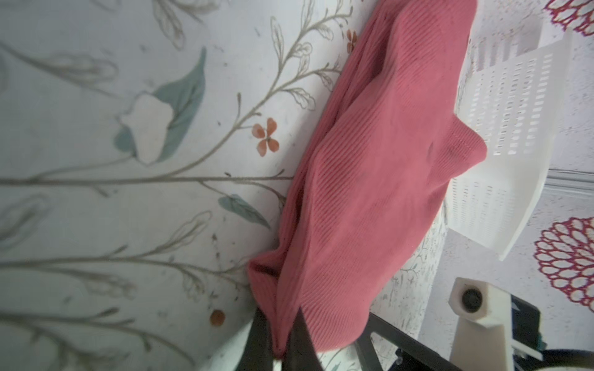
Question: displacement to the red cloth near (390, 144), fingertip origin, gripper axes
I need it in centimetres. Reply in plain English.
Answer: The fingertips will meet the red cloth after a gripper-frame move of 6.3 cm right, 5.4 cm up and 4.9 cm forward.

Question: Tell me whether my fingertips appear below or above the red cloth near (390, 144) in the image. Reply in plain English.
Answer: The fingertips appear below the red cloth near (390, 144) in the image.

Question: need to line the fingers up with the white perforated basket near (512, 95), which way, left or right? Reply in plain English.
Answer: To reach the white perforated basket, the hand has to go right.

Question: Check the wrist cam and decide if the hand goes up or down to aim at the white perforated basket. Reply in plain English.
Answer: Going by the hand-eye camera, the hand must shift toward the white perforated basket up.

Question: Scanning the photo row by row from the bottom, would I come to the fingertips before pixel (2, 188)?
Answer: Yes.

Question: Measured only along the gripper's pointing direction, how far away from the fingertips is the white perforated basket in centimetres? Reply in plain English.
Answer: Along the gripper's pointing direction, the white perforated basket lies ahead of the fingertips by 26.7 cm.

